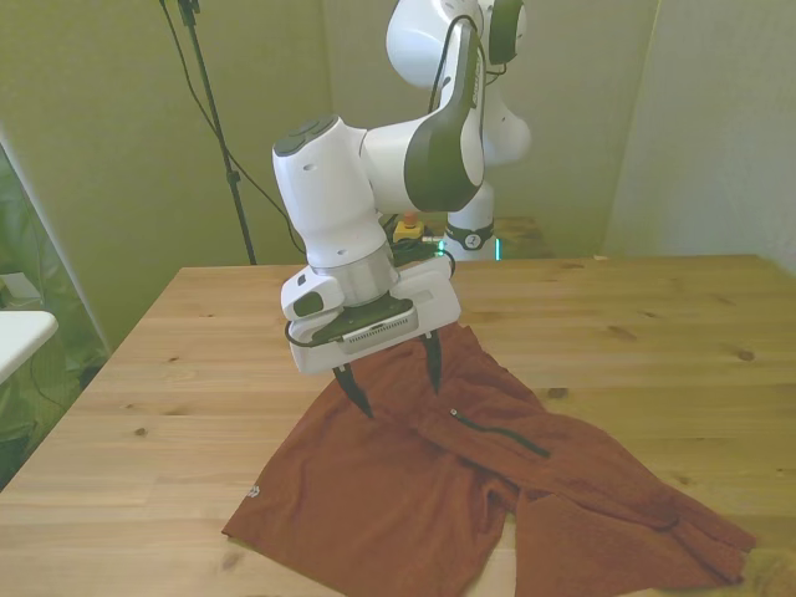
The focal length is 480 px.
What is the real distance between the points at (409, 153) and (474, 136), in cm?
7.1
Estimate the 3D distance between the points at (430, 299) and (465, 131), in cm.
18.3
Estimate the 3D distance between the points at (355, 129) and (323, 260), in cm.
14.3
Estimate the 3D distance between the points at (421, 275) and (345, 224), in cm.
11.2
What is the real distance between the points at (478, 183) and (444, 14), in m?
0.242
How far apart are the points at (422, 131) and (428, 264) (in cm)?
14.4
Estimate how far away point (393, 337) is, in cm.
56.1
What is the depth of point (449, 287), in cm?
54.9
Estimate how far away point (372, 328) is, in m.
0.549
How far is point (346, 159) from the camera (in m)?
0.451
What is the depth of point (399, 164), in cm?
48.3
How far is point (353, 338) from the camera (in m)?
0.550
